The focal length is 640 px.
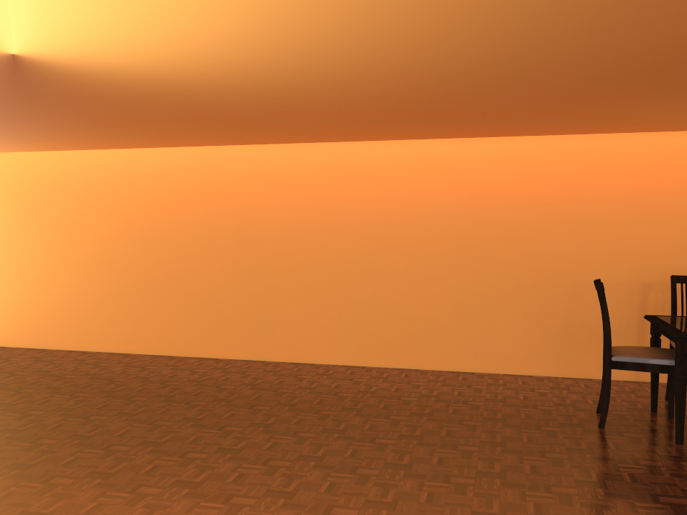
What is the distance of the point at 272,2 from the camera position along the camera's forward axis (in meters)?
1.76

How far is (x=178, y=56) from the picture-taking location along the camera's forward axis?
231 centimetres

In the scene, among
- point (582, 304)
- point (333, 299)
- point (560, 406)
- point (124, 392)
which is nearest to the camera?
point (560, 406)

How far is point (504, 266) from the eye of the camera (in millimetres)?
4747

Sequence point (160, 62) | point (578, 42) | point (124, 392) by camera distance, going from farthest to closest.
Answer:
point (124, 392)
point (160, 62)
point (578, 42)

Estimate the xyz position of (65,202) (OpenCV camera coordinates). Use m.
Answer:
(-2.46, -0.49, 5.66)

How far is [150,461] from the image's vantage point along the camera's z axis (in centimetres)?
299

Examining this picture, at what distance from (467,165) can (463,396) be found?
1724 mm

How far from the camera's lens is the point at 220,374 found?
477 centimetres

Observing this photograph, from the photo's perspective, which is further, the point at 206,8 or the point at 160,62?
the point at 160,62

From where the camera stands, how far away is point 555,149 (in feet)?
15.2

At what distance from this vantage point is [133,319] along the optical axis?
554 centimetres

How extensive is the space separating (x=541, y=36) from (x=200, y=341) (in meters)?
4.07

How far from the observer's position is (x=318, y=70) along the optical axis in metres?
2.52

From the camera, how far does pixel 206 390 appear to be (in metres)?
4.30

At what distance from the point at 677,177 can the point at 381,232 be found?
7.00ft

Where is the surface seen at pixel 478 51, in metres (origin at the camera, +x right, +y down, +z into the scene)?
(0.47, -0.72, 2.23)

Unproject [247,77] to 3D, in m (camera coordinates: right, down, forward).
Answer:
(-0.40, -0.74, 2.64)

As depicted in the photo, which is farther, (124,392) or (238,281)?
(238,281)

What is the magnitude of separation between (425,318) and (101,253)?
9.44 feet

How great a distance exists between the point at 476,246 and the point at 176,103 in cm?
252

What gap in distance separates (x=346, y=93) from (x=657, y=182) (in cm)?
268

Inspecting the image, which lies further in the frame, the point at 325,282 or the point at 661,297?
the point at 325,282
